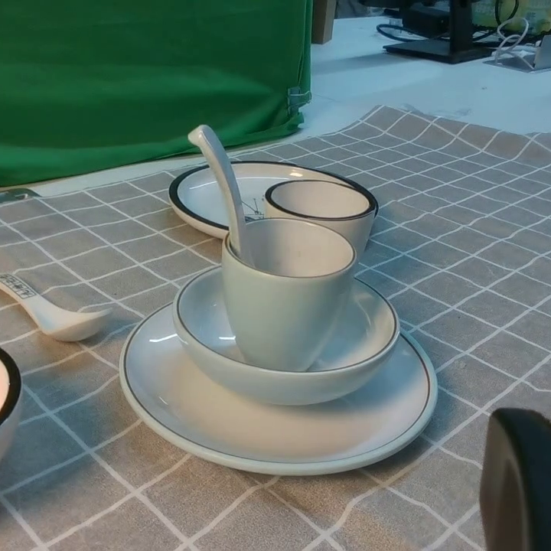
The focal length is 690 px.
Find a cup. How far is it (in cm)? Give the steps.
Position in the image: (288, 293)
Edges: (222, 286), (345, 302)
Apparent size = √((345 - 222)² + (302 - 286)²) = 124 px
Actual size ≈ 6.6 cm
Distance = focal length · actual size / apparent size = 690 · 6.6 / 124 = 36.7 cm
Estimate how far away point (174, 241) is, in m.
0.580
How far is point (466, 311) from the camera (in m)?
0.516
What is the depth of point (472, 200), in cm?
73.0
